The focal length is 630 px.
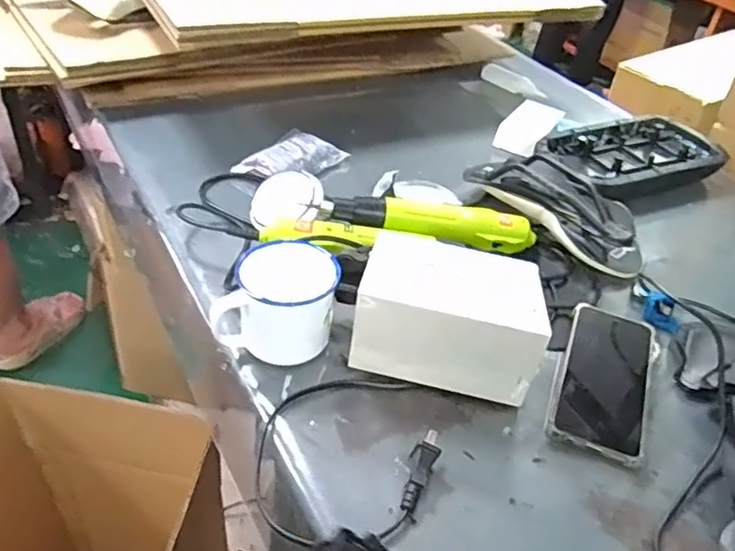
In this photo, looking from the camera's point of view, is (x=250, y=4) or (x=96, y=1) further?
(x=96, y=1)

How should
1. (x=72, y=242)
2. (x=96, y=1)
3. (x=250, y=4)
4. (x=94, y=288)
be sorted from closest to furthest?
(x=250, y=4) < (x=96, y=1) < (x=94, y=288) < (x=72, y=242)

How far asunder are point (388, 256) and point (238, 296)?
0.134 m

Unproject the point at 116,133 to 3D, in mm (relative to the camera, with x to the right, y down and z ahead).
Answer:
(-339, -192, 858)

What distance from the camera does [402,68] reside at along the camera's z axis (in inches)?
42.52

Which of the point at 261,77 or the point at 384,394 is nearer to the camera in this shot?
the point at 384,394

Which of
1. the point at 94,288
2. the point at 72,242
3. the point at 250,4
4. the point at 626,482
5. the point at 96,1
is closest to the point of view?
the point at 626,482

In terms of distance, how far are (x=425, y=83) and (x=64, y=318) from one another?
111.0cm

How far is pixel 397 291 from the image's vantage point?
1.713ft

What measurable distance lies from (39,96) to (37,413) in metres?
1.378

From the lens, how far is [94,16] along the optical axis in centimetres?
93.7

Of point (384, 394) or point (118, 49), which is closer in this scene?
point (384, 394)

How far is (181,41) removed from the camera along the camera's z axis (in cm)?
75.0

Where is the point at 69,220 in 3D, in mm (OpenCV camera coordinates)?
(-917, -171, 1956)

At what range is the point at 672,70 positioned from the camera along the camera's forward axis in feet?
7.200

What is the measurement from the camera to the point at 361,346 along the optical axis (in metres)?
0.543

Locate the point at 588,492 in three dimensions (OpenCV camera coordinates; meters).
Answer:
(0.177, 0.173, 0.500)

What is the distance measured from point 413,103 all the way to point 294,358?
59.7 cm

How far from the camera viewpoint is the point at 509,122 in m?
0.940

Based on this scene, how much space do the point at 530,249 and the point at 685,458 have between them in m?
0.281

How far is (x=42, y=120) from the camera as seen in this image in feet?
6.535

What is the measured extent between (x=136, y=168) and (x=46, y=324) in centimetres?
94.8

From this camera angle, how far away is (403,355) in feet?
1.786
